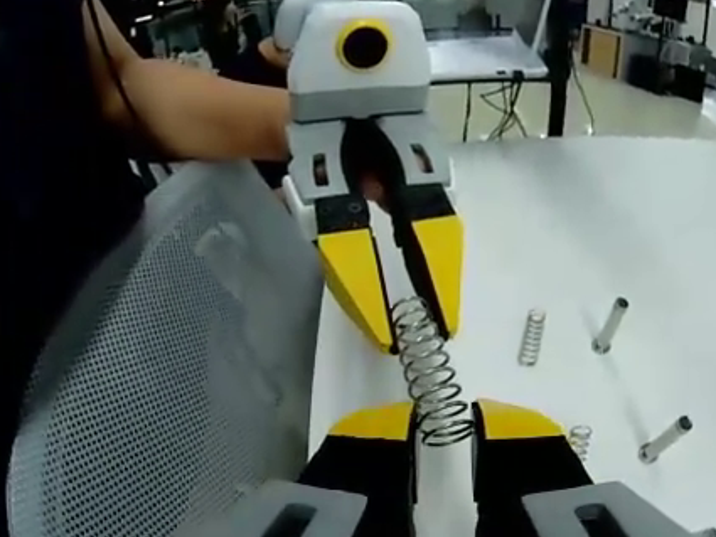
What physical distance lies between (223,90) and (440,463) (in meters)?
0.346

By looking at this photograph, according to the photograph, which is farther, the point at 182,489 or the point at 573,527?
the point at 182,489

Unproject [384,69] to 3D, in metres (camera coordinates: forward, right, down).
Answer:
(0.152, 0.009, -0.095)

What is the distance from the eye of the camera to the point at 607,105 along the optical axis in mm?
2860

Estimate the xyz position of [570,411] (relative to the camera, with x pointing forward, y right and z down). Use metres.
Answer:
(0.216, 0.151, 0.111)

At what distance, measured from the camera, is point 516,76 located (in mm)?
417

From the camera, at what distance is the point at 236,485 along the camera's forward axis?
22.3 centimetres

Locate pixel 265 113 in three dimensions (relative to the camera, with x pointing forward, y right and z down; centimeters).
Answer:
(28.1, -8.5, -13.0)

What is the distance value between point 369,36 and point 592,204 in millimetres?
399

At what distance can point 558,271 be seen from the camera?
32.1cm

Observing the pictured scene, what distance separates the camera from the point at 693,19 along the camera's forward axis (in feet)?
7.494

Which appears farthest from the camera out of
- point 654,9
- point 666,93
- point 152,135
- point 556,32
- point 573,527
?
point 666,93

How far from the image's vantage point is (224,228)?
0.304 metres

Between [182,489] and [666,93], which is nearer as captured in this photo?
[182,489]

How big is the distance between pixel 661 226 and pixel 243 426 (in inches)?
20.20

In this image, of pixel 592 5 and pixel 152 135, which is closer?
pixel 152 135

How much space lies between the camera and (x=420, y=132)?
0.589 ft

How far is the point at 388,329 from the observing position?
0.463 feet

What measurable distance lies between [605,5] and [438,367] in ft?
20.323

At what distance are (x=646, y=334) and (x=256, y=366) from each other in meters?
0.345

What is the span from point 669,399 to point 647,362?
0.041m

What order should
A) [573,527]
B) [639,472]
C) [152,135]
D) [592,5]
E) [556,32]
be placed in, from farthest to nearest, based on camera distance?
[592,5]
[556,32]
[152,135]
[639,472]
[573,527]

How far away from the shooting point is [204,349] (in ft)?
0.826
